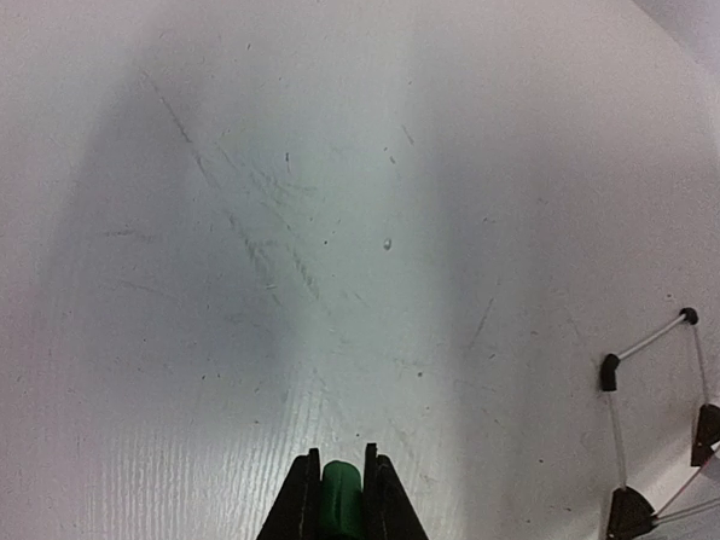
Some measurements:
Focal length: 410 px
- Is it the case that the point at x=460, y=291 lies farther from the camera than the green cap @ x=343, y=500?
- Yep
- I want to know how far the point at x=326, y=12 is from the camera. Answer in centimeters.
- 20.2 cm
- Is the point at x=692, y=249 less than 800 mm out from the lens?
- Yep
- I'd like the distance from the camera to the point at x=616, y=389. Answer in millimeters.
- 235 mm
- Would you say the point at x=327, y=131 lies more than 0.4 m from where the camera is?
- Nope
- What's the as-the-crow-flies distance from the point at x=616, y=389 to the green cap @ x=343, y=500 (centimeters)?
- 24.3 cm
